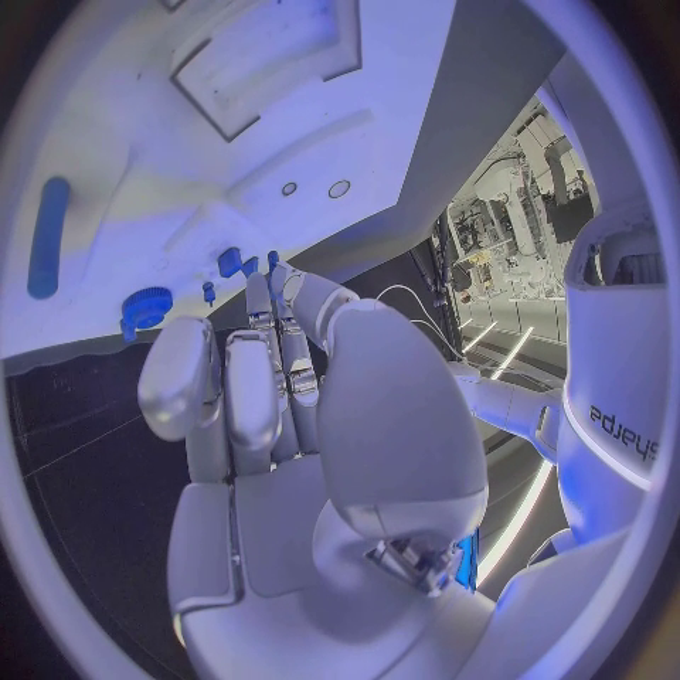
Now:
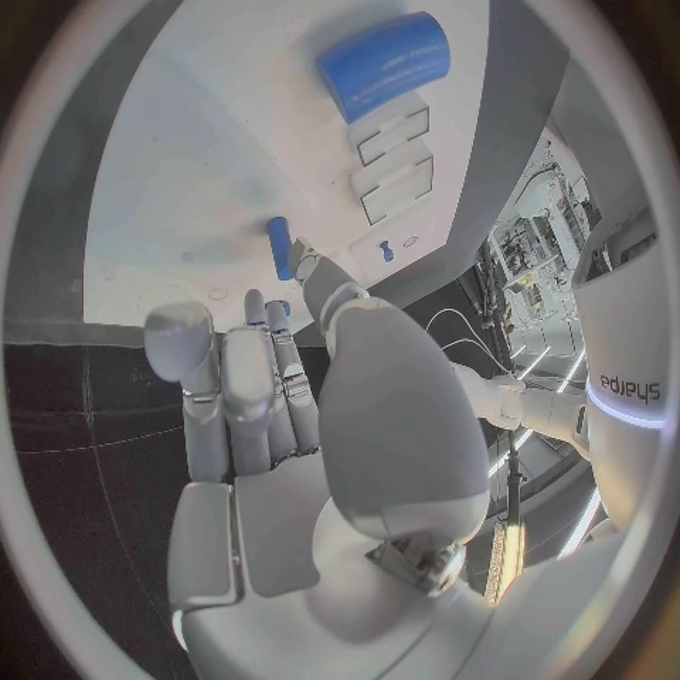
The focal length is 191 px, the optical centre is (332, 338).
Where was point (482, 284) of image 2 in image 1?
[436, 259]
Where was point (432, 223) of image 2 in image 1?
[378, 166]
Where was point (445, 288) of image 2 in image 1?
[395, 260]
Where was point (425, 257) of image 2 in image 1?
[369, 220]
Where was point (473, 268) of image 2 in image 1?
[427, 241]
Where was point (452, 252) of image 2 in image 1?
[406, 219]
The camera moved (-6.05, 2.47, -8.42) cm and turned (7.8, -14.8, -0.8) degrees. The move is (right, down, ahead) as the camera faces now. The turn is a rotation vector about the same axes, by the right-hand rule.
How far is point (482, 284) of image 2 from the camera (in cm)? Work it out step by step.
Same point in image 1: (436, 259)
Lens distortion: too large to triangulate
Depth by eye ≈ 62.8 cm
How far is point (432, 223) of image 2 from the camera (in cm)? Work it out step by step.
Same point in image 1: (378, 166)
Lens distortion: too large to triangulate
Depth by eye ≈ 23.2 cm
